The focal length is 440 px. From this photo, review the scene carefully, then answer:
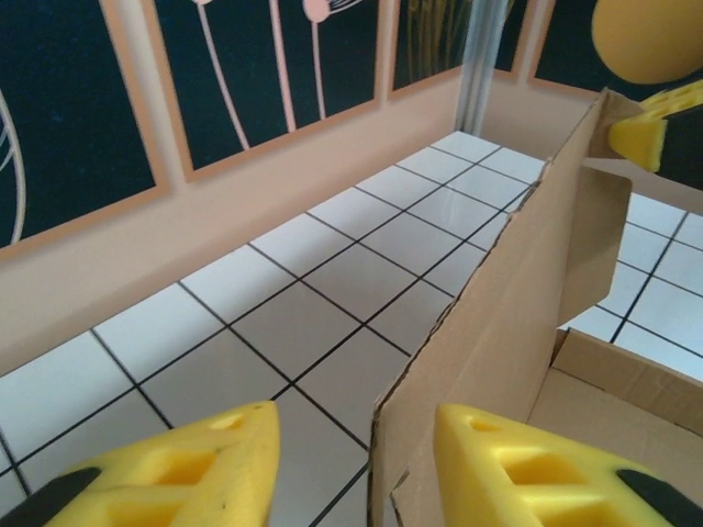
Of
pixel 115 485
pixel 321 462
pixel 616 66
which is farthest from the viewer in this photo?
pixel 616 66

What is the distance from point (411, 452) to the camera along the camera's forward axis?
4.87 inches

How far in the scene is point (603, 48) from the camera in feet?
2.19

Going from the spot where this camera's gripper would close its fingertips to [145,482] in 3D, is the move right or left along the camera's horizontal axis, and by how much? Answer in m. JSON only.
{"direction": "left", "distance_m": 0.032}

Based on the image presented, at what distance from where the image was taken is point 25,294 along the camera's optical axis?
392 millimetres

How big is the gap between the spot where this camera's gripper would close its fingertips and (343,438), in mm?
287

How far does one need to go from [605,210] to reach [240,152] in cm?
37.6

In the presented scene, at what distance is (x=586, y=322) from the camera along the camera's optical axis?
0.46 meters

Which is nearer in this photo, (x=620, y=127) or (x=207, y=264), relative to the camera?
(x=620, y=127)

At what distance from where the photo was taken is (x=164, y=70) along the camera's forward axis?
39.8 cm

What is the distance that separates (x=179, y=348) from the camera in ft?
1.39

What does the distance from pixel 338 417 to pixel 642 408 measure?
26.9 cm

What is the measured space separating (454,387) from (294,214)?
1.620 ft

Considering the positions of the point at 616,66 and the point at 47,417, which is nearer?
the point at 47,417

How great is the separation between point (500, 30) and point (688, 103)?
1.958ft

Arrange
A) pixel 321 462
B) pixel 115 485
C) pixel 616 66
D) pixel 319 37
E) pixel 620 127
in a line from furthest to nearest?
pixel 616 66
pixel 319 37
pixel 321 462
pixel 620 127
pixel 115 485

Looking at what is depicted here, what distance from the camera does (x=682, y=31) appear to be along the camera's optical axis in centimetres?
59.9

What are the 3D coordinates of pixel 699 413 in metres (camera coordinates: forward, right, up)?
(0.355, 0.289, -0.122)

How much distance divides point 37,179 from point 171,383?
208 mm

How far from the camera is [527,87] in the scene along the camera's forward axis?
0.77 metres

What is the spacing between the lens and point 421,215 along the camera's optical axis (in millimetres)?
609

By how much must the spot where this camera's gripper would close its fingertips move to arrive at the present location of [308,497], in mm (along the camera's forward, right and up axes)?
(229, -32, -139)

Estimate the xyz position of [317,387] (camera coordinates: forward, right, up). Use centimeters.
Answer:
(39.5, -2.9, -11.0)

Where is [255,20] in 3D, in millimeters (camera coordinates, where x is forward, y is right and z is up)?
(443, -97, 252)

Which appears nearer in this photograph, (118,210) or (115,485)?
(115,485)

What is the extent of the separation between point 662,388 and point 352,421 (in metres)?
0.27

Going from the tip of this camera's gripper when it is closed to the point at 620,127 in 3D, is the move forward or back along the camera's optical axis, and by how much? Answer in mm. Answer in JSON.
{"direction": "forward", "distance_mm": 180}
